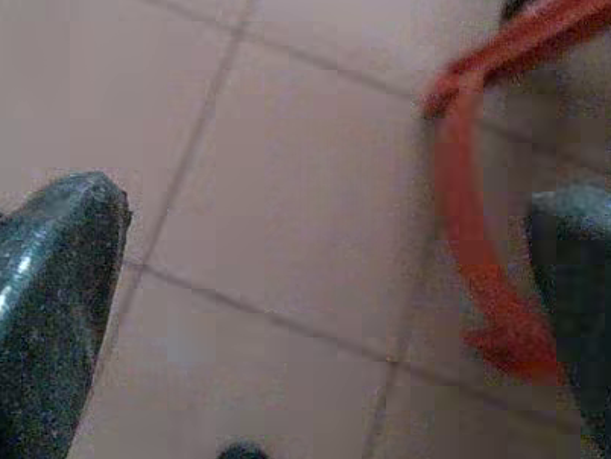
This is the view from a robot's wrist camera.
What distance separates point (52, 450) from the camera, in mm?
74 millimeters
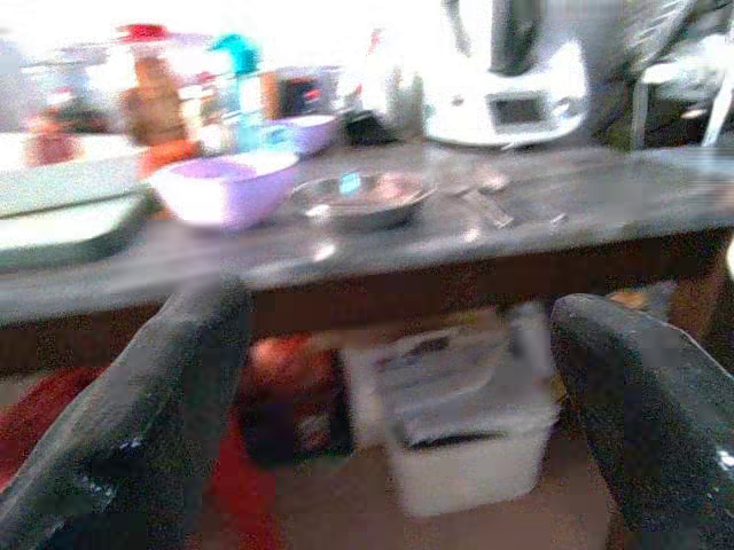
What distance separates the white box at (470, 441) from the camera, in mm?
902 millimeters
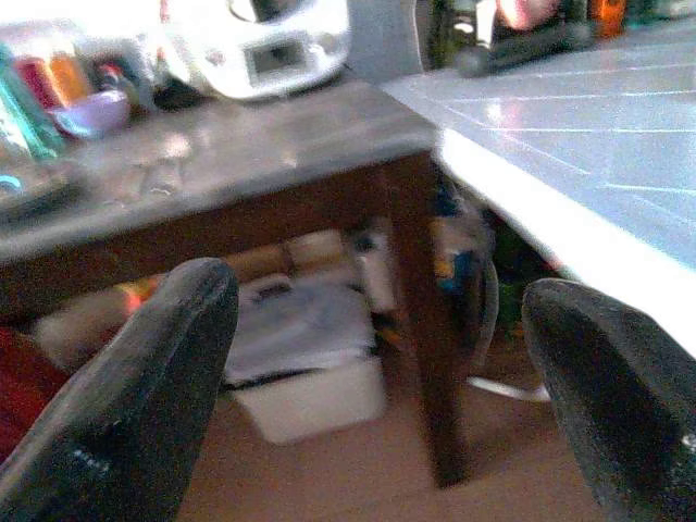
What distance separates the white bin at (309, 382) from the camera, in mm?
947 millimeters
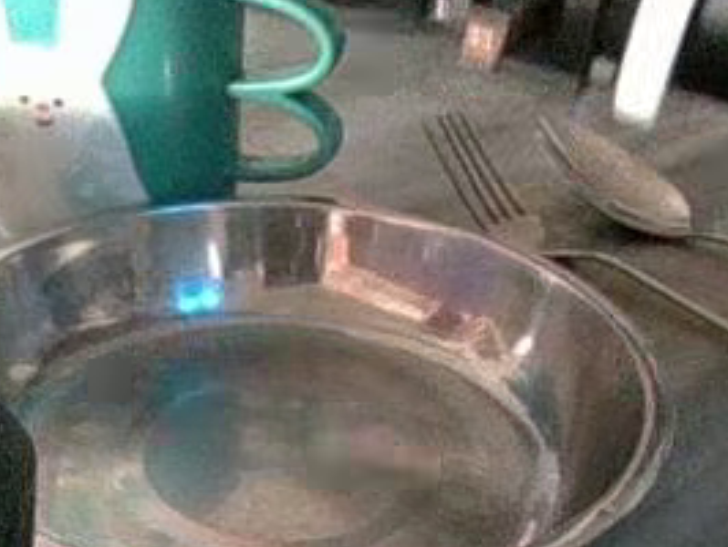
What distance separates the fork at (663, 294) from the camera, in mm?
326 millimeters
